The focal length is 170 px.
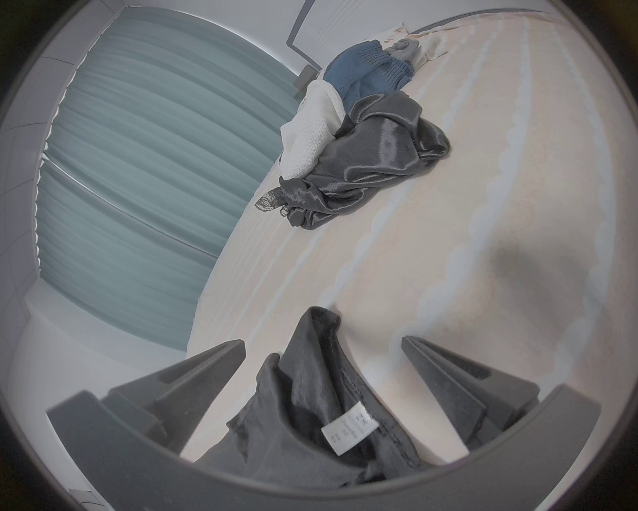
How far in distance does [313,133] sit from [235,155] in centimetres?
128.8

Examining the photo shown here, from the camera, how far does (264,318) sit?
0.232m

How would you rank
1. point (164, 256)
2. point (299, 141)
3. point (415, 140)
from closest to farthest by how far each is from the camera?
point (415, 140)
point (299, 141)
point (164, 256)

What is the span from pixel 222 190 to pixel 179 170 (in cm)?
38.6

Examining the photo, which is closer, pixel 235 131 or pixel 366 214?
pixel 366 214

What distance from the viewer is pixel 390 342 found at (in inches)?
3.84

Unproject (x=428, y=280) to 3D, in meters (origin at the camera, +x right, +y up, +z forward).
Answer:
(0.068, -0.016, 0.095)

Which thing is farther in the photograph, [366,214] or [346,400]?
[366,214]

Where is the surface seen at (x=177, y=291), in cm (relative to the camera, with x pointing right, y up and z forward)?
(-143.5, -36.3, 141.7)

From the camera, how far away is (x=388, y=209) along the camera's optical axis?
144 mm

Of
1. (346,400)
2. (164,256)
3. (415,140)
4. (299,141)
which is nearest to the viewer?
(346,400)

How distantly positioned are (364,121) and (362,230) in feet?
0.376

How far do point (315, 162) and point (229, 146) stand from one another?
1306 millimetres

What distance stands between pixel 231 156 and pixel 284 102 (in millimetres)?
600

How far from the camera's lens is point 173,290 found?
139.8 centimetres

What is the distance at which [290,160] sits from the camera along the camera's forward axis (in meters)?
0.226

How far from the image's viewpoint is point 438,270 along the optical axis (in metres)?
0.093

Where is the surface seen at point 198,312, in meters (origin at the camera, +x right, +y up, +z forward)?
(-0.796, -0.376, 0.967)

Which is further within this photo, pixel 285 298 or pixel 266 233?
pixel 266 233

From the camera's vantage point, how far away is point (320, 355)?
115 millimetres

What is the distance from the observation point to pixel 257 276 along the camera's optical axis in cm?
31.9

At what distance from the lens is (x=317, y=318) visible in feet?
0.430

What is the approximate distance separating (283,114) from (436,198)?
1520 mm
